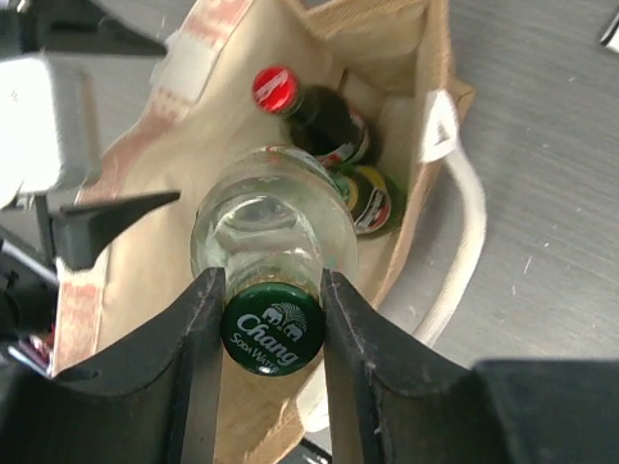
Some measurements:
[INFO] the red cap depth value: 289 mm
[INFO] the red cap width estimate: 26 mm
[INFO] depth of the canvas bag: 320 mm
